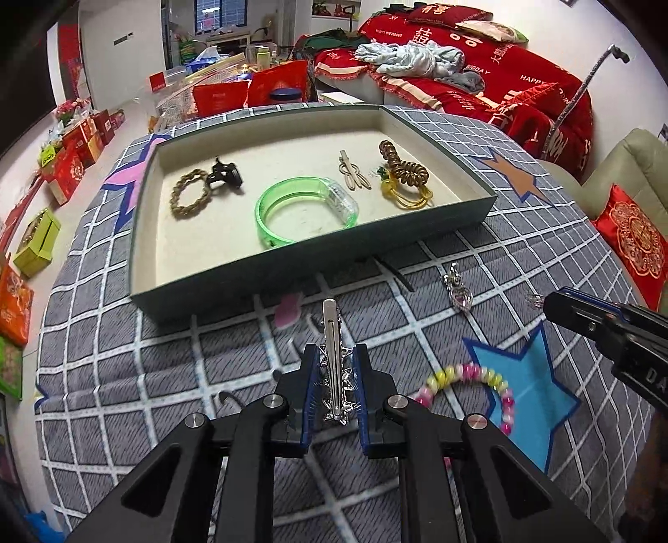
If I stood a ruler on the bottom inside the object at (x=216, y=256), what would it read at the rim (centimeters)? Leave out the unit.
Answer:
3.3
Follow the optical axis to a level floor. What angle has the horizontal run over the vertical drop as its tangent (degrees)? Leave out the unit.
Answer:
36
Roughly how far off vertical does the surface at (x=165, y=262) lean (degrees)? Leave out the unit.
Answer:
89
